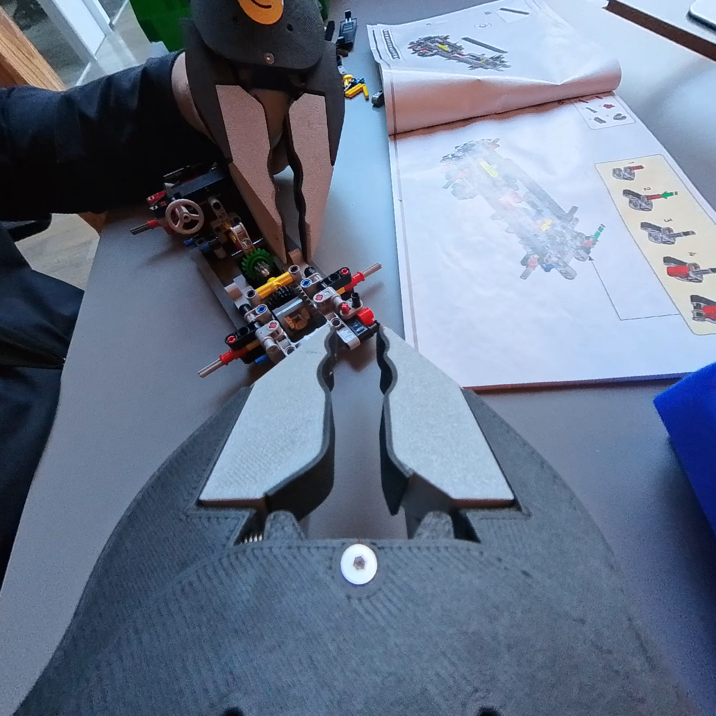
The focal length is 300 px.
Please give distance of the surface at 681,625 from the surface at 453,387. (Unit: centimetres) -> ~12.7 cm
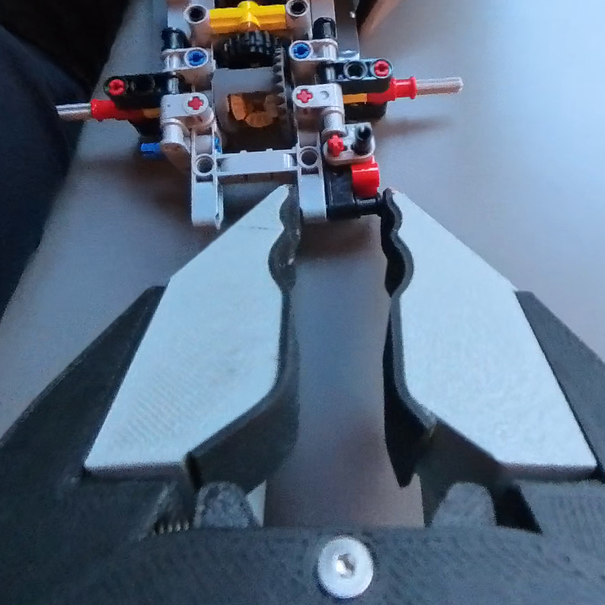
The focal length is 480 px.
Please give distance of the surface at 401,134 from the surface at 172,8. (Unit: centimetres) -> ~8.7 cm
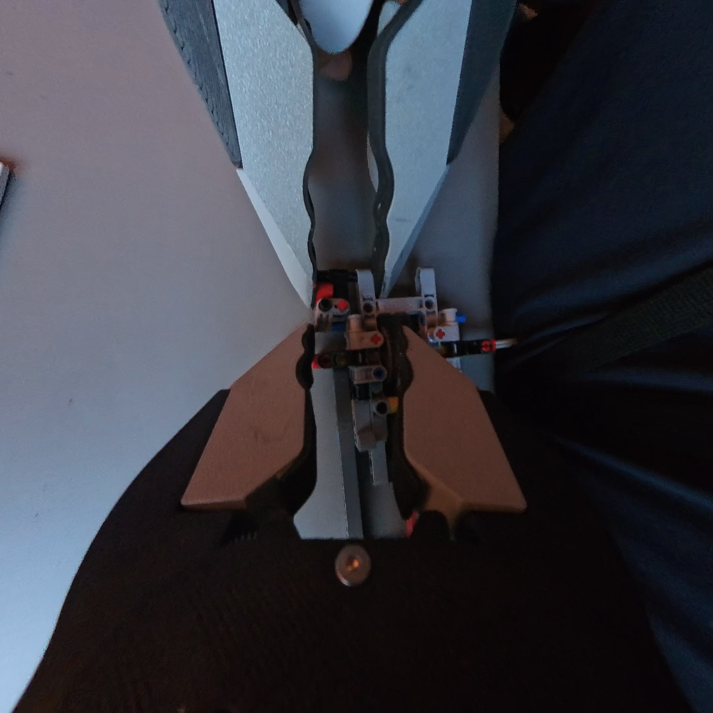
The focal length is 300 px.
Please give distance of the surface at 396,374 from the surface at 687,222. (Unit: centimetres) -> ~10.9 cm
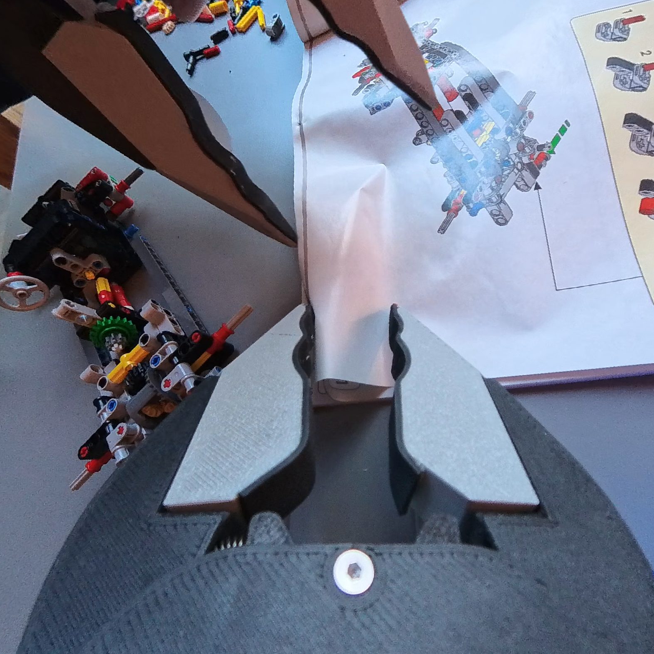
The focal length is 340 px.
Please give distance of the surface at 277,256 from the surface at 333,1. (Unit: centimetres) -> ~11.4 cm
